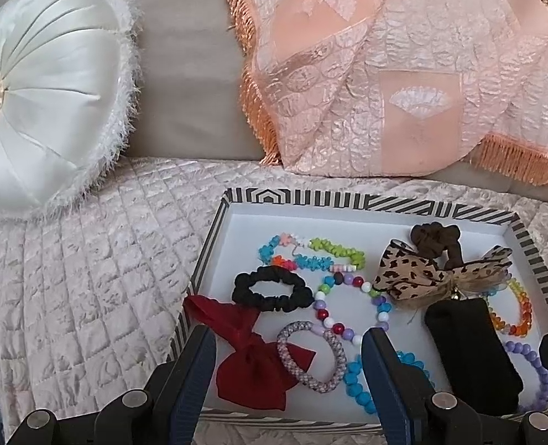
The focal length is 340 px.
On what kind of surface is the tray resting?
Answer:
A pale quilted fabric cover
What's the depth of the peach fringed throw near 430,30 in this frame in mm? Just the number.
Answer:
336
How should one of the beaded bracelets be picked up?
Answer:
It should be grasped gently and lifted without pulling hard, so that its string does not break.
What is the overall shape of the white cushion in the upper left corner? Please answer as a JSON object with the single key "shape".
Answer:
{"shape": "round"}
